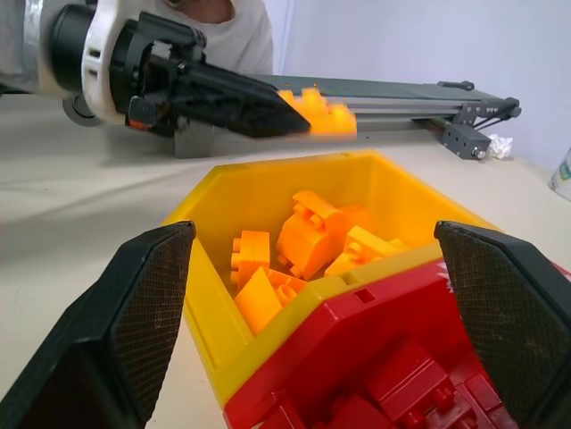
1. At which pixel can you see a yellow bin, and how far away, in centimetres?
(294, 179), 24.5 centimeters
2. Along the viewing direction, how far away is the surface at (106, 230)?
26.6 centimeters
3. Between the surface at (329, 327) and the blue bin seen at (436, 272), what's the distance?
not in frame
4. Next, the distance between the surface at (224, 372) and the surface at (225, 308).
2.9 centimeters
